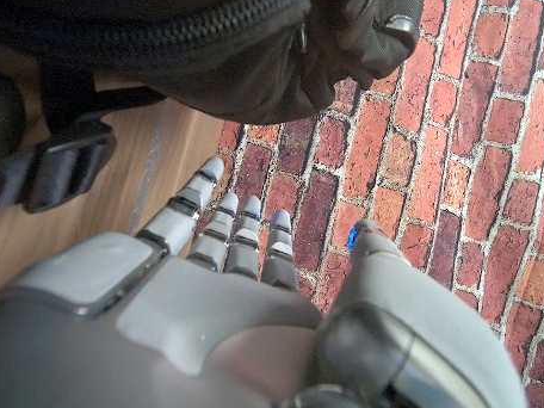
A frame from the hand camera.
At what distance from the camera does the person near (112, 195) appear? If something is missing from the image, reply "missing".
missing
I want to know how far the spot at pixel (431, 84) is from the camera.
About 0.549 m
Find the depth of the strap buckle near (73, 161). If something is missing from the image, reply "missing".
About 0.104 m
